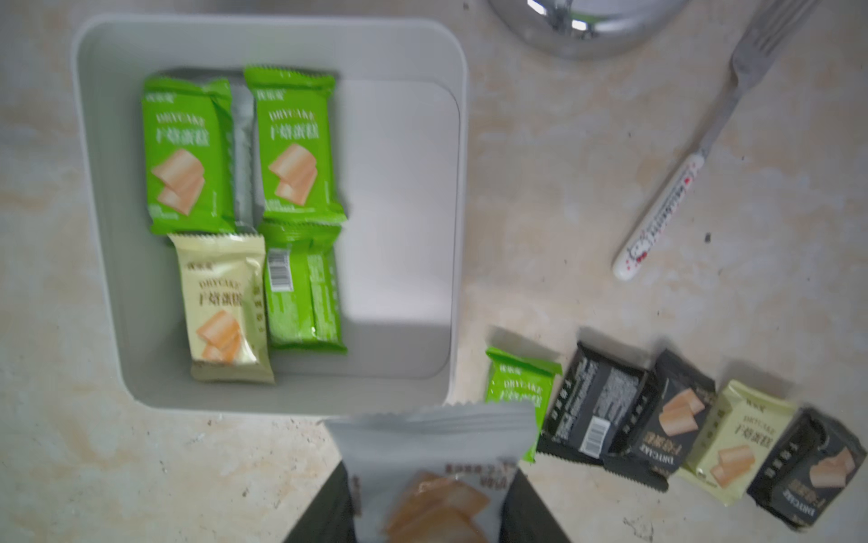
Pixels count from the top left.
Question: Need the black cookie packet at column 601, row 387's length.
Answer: I'd put the black cookie packet at column 601, row 387 at 7.3 centimetres.

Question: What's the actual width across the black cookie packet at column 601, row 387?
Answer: Maybe 4.7 centimetres.

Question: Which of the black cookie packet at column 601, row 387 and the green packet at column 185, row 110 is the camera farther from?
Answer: The black cookie packet is further away.

